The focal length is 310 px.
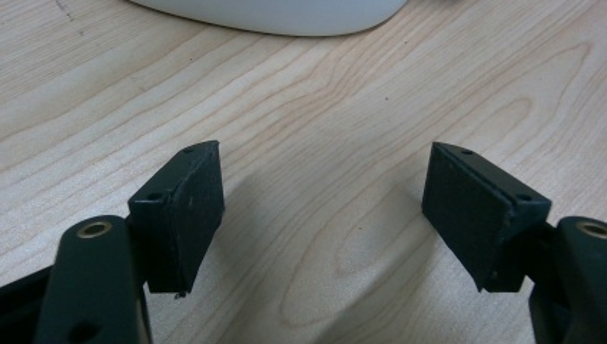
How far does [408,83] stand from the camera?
0.13m

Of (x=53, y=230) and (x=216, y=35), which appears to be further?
(x=216, y=35)

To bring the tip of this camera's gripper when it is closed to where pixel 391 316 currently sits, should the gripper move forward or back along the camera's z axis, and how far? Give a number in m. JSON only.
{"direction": "back", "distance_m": 0.019}

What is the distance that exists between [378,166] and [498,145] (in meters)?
0.05

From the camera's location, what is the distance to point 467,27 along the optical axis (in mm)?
146

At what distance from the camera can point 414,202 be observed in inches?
4.25

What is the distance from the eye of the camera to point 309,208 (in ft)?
0.35

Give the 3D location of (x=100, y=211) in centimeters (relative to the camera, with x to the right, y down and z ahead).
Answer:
(-6.9, 1.3, 10.5)

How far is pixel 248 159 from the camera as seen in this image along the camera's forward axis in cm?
11.4

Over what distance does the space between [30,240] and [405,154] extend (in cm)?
13.1

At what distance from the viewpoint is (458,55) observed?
13.8 centimetres

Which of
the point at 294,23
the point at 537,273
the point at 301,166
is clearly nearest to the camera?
the point at 537,273

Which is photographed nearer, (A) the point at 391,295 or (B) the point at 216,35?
(A) the point at 391,295

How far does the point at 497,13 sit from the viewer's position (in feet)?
0.49

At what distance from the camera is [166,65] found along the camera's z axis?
0.434ft

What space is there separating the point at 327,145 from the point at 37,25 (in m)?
0.14

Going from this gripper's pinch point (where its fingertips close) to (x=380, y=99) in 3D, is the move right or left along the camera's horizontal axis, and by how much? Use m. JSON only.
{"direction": "right", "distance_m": 0.021}

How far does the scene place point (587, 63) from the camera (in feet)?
0.45

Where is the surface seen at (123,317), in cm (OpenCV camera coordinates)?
(-2.7, 2.2, 4.7)

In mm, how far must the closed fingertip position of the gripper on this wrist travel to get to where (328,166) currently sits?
4

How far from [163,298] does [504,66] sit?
0.16 meters

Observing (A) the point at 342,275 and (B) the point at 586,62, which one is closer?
(A) the point at 342,275

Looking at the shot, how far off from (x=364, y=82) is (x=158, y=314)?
11.2 cm

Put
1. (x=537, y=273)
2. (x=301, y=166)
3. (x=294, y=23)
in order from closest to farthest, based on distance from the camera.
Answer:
(x=537, y=273)
(x=301, y=166)
(x=294, y=23)

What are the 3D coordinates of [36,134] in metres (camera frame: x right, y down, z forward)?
(-0.102, -0.015, 0.117)

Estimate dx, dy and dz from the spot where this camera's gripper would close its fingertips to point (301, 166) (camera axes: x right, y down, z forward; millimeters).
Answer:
(-11, -4, 2)

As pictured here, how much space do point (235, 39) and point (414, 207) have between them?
0.10 metres
